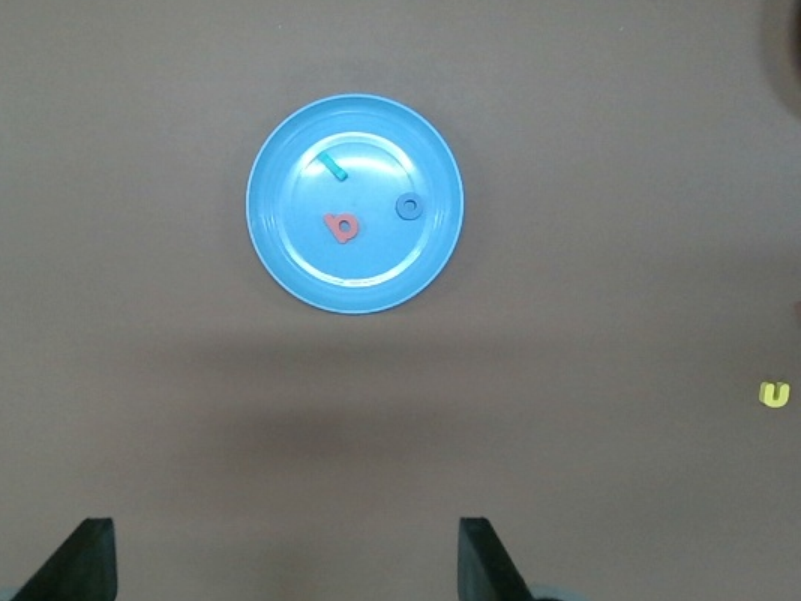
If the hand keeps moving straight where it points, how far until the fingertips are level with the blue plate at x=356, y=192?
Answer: roughly 15.5 in
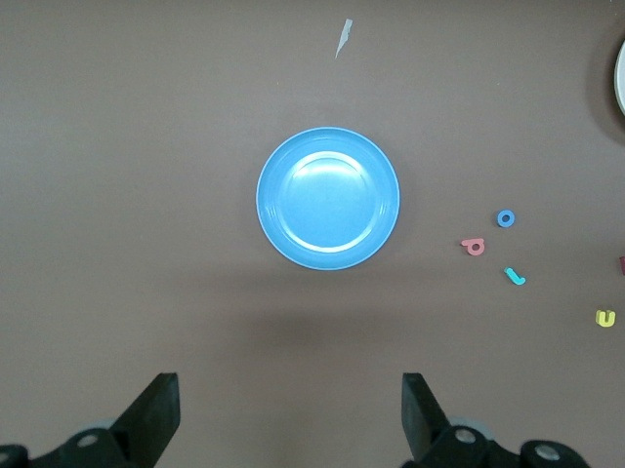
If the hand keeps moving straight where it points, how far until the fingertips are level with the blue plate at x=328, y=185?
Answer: roughly 15.1 in
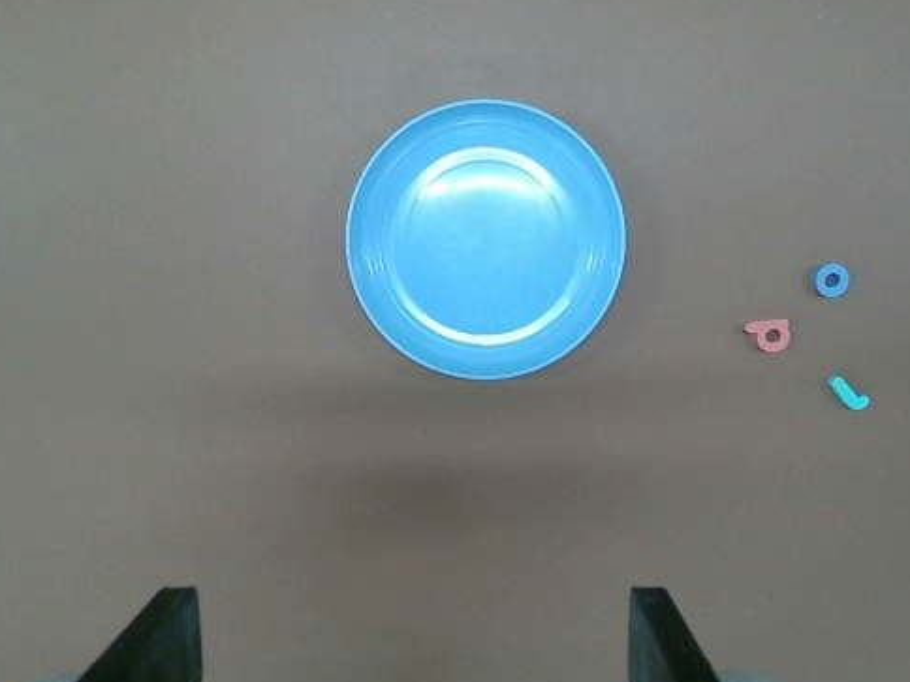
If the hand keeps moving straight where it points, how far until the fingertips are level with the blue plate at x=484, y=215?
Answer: roughly 14.9 in
